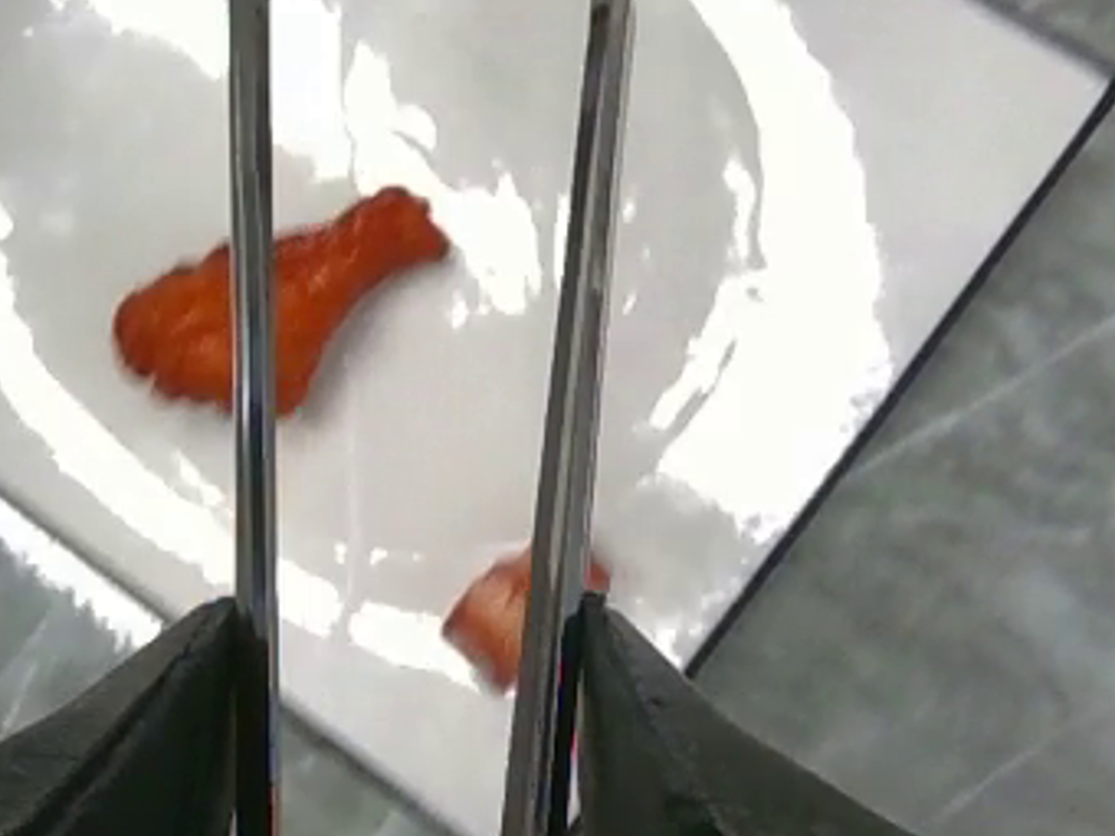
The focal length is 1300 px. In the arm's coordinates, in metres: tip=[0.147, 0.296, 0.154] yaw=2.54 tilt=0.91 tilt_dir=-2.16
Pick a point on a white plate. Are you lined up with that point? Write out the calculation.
White plate: pixel (844, 126)
Where the gripper would land if it went straight down: (447, 581)
Gap right in the image ≈ 0.088 m
Gap up in the image ≈ 0.100 m
Image right, in the arm's axes = (cos(yaw), sin(yaw)) = (cos(2.54), sin(2.54)) = (-0.824, 0.566)
Image up, in the arm's axes = (-sin(yaw), cos(yaw)) = (-0.566, -0.824)
Move = gap right × image right + gap up × image up = 0.088 × (-0.824, 0.566) + 0.100 × (-0.566, -0.824) = (-0.129, -0.033) m
New position = tip + move = (0.147, 0.296) + (-0.129, -0.033) = (0.018, 0.263) m
Distance to move = √((-0.129)² + (-0.033)²) = 0.133 m
Lined up (within 0.02 m)? 0.133 ≥ 0.02, so no
